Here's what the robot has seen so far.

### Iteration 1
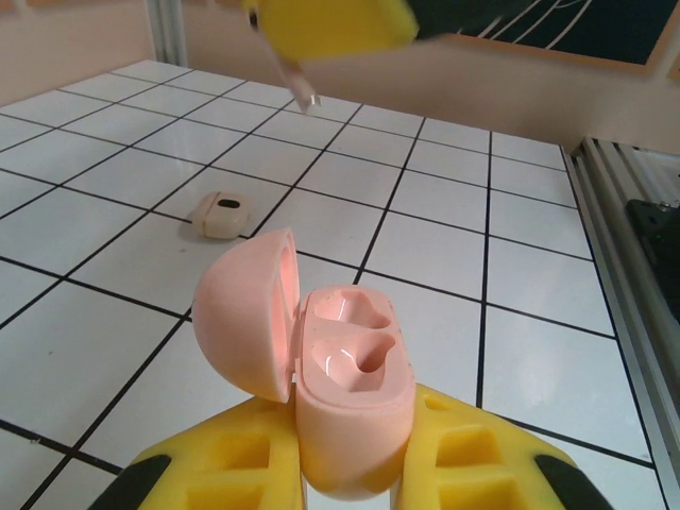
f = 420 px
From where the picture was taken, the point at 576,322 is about 0.32 m away.
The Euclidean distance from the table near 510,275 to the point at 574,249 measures 0.09 m.
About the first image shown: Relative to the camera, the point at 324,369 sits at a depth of 0.07 m.

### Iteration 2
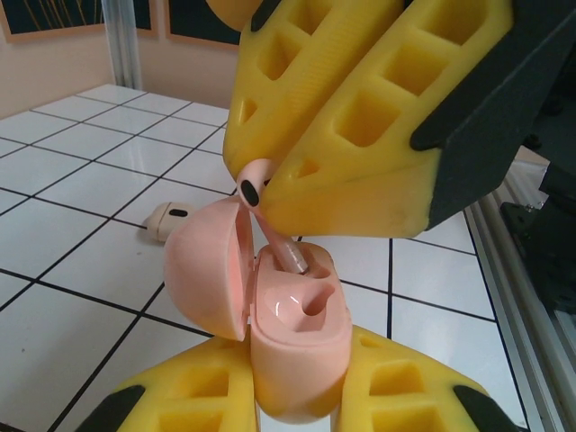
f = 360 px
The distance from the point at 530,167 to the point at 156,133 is 0.66 m.
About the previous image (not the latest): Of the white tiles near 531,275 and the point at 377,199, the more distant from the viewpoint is the point at 377,199.
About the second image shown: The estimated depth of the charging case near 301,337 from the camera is 0.06 m.
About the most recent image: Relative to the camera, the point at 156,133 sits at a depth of 0.57 m.
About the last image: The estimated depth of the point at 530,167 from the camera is 0.65 m.
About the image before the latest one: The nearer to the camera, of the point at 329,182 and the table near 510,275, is the table near 510,275.
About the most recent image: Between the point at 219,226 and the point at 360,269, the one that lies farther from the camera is the point at 360,269.
